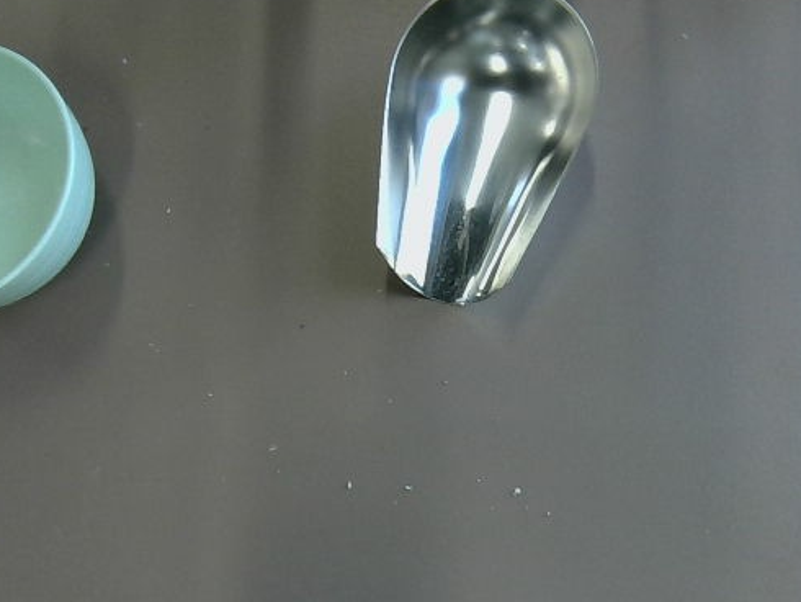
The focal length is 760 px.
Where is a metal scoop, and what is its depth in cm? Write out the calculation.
Pixel: (494, 69)
Edge pixels: (385, 121), (567, 160)
Apparent size = √((567 - 385)² + (160 - 121)²) = 186 px
Actual size ≈ 8.7 cm
Depth = focal length × actual size / apparent size = 760 × 8.7 / 186 = 35.5 cm
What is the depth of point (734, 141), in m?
0.370
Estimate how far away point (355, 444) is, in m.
0.366
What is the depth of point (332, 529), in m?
0.361
